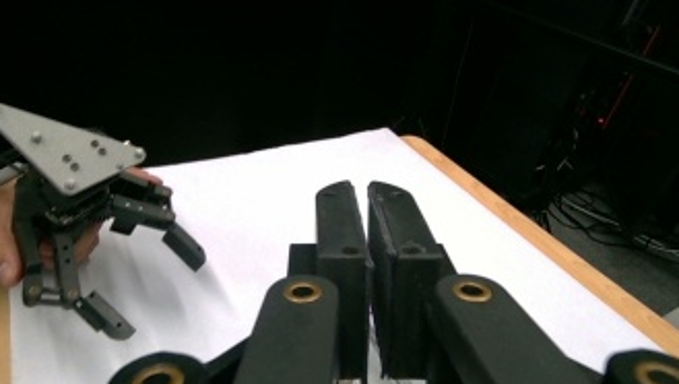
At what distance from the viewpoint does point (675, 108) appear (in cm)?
162.3

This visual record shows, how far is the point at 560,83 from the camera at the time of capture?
5.250 ft

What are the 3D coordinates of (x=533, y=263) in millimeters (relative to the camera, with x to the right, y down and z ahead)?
(211, 78, 498)

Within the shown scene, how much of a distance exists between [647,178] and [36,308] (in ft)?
6.258

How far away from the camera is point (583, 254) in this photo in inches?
69.95

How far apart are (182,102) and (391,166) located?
2.415 feet

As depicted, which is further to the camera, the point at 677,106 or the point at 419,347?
the point at 677,106

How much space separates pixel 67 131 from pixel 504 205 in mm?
517

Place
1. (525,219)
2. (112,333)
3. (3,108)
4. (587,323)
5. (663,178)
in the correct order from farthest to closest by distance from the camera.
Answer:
1. (663,178)
2. (525,219)
3. (587,323)
4. (112,333)
5. (3,108)

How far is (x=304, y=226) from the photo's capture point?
0.482 m

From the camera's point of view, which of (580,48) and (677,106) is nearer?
(580,48)

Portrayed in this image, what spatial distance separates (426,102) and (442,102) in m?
0.089

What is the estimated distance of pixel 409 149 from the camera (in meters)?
0.666

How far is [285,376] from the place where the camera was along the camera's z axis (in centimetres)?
5.3

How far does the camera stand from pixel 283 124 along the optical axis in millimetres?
1374

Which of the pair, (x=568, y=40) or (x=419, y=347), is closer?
(x=419, y=347)

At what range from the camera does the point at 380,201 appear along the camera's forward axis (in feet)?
0.314

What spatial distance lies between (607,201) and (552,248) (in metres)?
1.871

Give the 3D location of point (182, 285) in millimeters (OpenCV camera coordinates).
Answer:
(-137, 82, 387)

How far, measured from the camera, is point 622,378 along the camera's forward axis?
0.177 feet

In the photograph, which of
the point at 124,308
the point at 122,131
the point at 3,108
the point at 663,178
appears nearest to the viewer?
the point at 3,108

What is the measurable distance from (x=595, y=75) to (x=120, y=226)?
193.9cm

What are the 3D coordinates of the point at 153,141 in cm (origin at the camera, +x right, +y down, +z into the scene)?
(-48.7, -13.3, 115.7)
